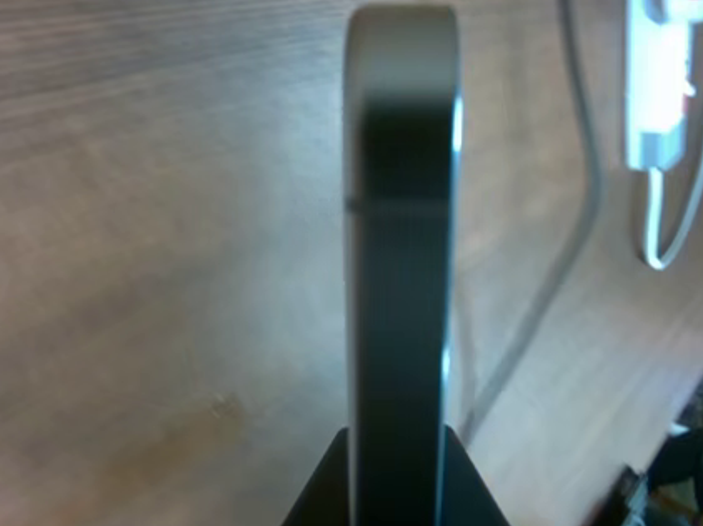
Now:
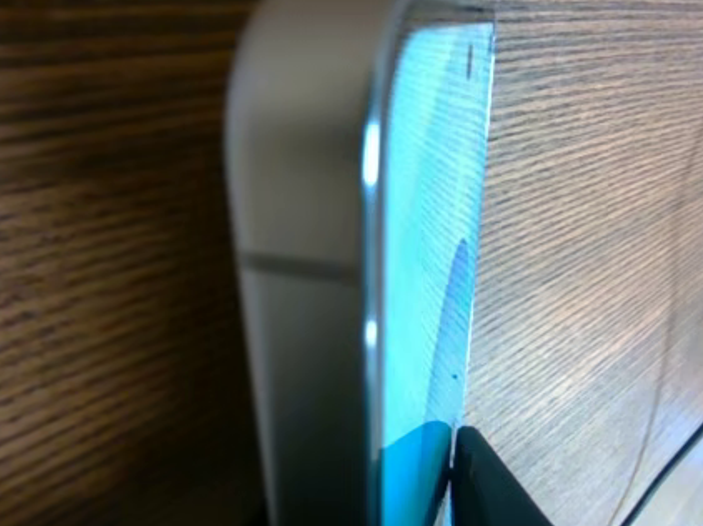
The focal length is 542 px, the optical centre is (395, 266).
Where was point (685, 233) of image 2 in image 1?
[489, 175]
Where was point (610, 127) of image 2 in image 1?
hidden
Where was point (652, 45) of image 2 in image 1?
hidden
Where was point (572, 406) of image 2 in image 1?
hidden
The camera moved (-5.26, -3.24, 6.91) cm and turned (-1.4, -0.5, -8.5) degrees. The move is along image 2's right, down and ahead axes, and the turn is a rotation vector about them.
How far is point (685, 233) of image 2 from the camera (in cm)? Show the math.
Same point in image 1: (489, 175)
Lens distortion: small
Corrected for the turn = (489, 175) rotated by (1.4, 0.5, 8.5) degrees = (508, 177)
Parallax in x = 508 - 685 = -177 px
Pixels from centre = 508 - 395 = 113 px
Depth = (focal length * move right - pixels from centre * move ahead) / parallax = (542 * (-5.26) - 113 * 6.91) / (-177) = (-2850.92 - 780.83) / (-177) = -3631.75 / (-177) = 20.5 cm
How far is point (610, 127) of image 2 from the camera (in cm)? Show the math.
Same point in image 1: hidden, so can't triangulate
Estimated depth: about 13.4 cm
